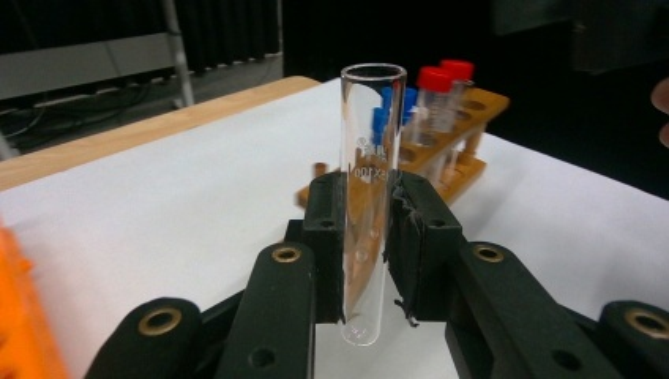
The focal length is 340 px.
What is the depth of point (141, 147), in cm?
36.9
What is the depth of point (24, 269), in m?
0.211
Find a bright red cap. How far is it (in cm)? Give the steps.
Position in the image: (436, 78)
Edge pixels: (418, 74), (452, 83)
Apparent span = √((452 - 418)² + (83 - 74)²) = 35 px
Real span ≈ 2.2 cm
Depth = focal length × real span / apparent span = 340 × 2.2 / 35 = 21.4 cm
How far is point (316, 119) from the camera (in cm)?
44.6
